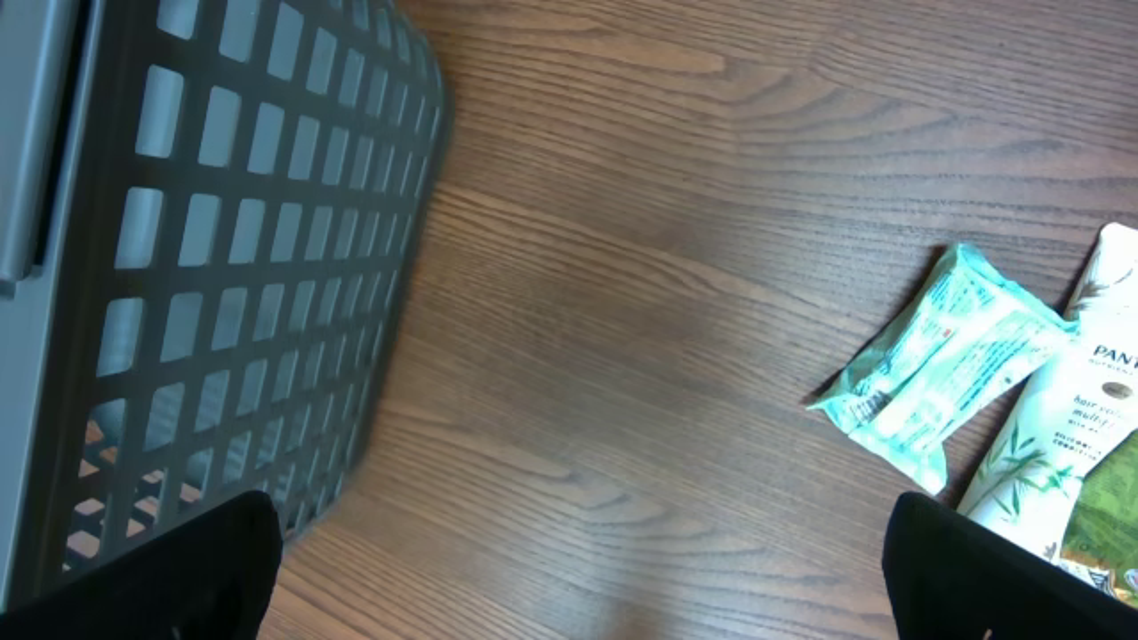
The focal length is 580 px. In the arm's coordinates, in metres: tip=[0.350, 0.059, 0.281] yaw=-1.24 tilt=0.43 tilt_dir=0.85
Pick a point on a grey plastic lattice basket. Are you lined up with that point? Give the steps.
Grey plastic lattice basket: pixel (246, 114)
Where the gripper would land: (670, 338)
Offset right in the image ≈ -0.136 m
Offset up in the image ≈ 0.095 m
Image right, in the arm's axes = (cos(yaw), sin(yaw)) = (cos(-1.24), sin(-1.24)) = (0.325, -0.946)
Image up, in the arm's axes = (-sin(yaw), cos(yaw)) = (0.946, 0.325)
Move = offset right * image right + offset up * image up = -0.136 * (0.325, -0.946) + 0.095 * (0.946, 0.325) = (0.046, 0.160) m
Target = tip + move = (0.350, 0.059) + (0.046, 0.160) = (0.396, 0.219) m
Distance to move = sqrt(0.046^2 + 0.160^2) = 0.166 m
Lined up (within 0.02 m)? 0.166 >= 0.02, so no
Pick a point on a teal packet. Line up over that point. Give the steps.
Teal packet: pixel (973, 335)
Where the gripper would land: (670, 338)
Offset right in the image ≈ 0.162 m
Offset up in the image ≈ 0.010 m
Image right, in the arm's axes = (cos(yaw), sin(yaw)) = (cos(-1.24), sin(-1.24)) = (0.325, -0.946)
Image up, in the arm's axes = (-sin(yaw), cos(yaw)) = (0.946, 0.325)
Move = offset right * image right + offset up * image up = 0.162 * (0.325, -0.946) + 0.010 * (0.946, 0.325) = (0.062, -0.150) m
Target = tip + move = (0.350, 0.059) + (0.062, -0.150) = (0.412, -0.091) m
Distance to move = sqrt(0.062^2 + (-0.150)^2) = 0.162 m
Lined up already (within 0.02 m)? 0.162 >= 0.02, so no
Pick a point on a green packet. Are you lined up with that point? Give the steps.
Green packet: pixel (1099, 539)
Where the gripper would land: (670, 338)
Offset right in the image ≈ 0.230 m
Offset up in the image ≈ -0.097 m
Image right, in the arm's axes = (cos(yaw), sin(yaw)) = (cos(-1.24), sin(-1.24)) = (0.325, -0.946)
Image up, in the arm's axes = (-sin(yaw), cos(yaw)) = (0.946, 0.325)
Move = offset right * image right + offset up * image up = 0.230 * (0.325, -0.946) + (-0.097) * (0.946, 0.325) = (-0.017, -0.249) m
Target = tip + move = (0.350, 0.059) + (-0.017, -0.249) = (0.333, -0.190) m
Distance to move = sqrt((-0.017)^2 + (-0.249)^2) = 0.250 m
Lined up (within 0.02 m)? 0.250 >= 0.02, so no
